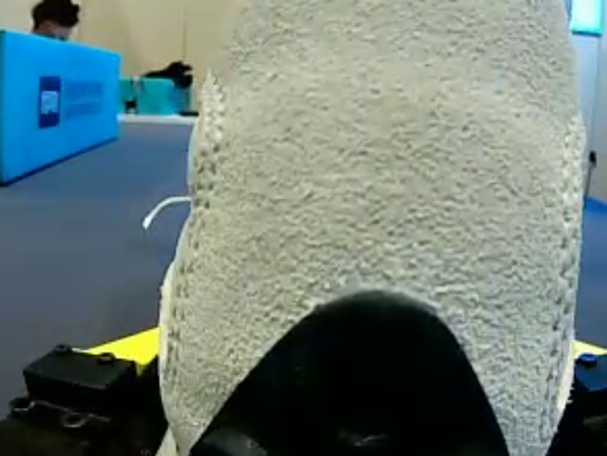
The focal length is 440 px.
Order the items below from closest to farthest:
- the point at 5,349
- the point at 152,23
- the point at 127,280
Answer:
1. the point at 5,349
2. the point at 127,280
3. the point at 152,23

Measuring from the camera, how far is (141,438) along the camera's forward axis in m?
0.087

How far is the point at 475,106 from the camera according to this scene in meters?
0.069

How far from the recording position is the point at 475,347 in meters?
0.067

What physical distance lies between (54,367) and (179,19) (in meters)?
2.549

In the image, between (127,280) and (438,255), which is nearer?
(438,255)

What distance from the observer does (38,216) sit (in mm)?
277

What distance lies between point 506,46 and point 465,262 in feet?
0.133

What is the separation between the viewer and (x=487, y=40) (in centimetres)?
6.9

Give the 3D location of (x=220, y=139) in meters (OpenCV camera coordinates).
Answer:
(-0.015, -0.015, 0.076)

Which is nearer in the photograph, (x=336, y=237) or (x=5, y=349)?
(x=336, y=237)

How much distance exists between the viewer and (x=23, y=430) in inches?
2.60

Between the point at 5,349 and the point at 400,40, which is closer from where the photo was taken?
the point at 400,40

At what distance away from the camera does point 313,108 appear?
7.2 cm

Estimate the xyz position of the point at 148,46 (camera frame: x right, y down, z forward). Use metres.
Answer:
(-0.938, -1.023, 2.303)

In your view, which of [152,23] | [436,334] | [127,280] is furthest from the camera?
[152,23]

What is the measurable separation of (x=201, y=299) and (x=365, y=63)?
0.165 ft

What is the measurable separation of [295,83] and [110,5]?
2842mm

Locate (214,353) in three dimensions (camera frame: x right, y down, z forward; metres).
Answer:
(-0.016, 0.022, 0.074)

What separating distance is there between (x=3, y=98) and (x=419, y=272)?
400 millimetres

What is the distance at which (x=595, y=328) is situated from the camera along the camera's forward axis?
0.567 feet

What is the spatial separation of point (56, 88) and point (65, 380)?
457 mm

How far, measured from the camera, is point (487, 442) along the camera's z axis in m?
0.058
